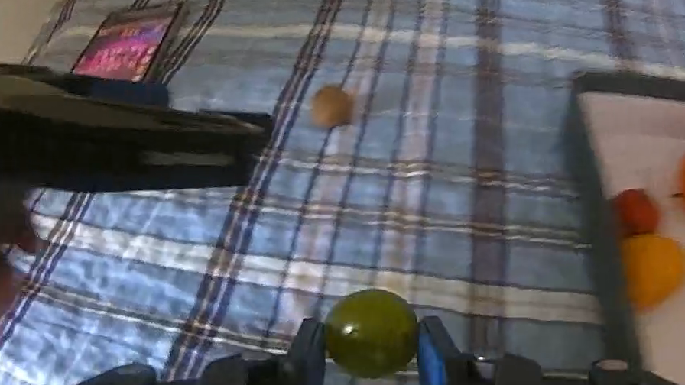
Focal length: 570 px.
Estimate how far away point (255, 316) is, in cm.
24.7
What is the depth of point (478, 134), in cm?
32.5
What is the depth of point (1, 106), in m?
0.12
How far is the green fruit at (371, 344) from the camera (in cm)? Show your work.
Physical size ≈ 2.2 cm
Endpoints: (371, 289), (371, 377)
Size in the image = 377 - 289 = 88 px
Distance = focal length × physical size / size in the image = 570 × 2.2 / 88 = 14.2 cm
